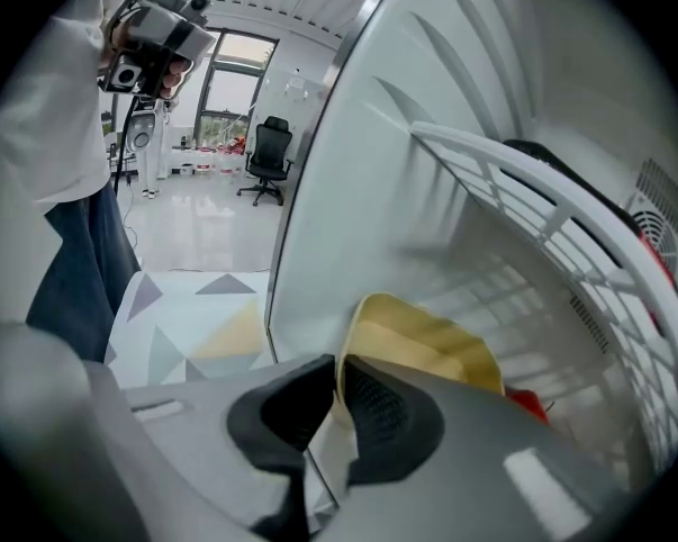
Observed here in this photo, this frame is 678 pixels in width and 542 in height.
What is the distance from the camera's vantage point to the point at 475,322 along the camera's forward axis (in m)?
0.175

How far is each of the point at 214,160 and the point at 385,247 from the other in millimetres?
2923

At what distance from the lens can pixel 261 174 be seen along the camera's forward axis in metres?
1.761

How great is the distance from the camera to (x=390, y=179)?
81 mm

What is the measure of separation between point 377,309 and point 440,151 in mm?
127

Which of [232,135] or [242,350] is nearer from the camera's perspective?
[242,350]

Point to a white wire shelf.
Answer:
(542, 208)

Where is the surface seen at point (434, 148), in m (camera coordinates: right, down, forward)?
(0.049, -0.063, 0.070)

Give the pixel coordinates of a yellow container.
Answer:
[428,343]

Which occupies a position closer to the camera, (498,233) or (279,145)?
(498,233)

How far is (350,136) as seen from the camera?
0.061 m

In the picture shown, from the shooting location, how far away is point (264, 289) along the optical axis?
0.782ft

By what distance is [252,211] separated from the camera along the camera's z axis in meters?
1.828

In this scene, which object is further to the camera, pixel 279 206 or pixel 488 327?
pixel 279 206

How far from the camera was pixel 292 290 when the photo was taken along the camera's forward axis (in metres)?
0.115

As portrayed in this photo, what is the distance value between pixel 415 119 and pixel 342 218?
0.062 m

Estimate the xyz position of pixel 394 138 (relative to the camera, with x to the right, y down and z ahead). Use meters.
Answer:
(0.025, -0.061, 0.065)

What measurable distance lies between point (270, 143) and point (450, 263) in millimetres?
2556

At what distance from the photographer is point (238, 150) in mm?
1911
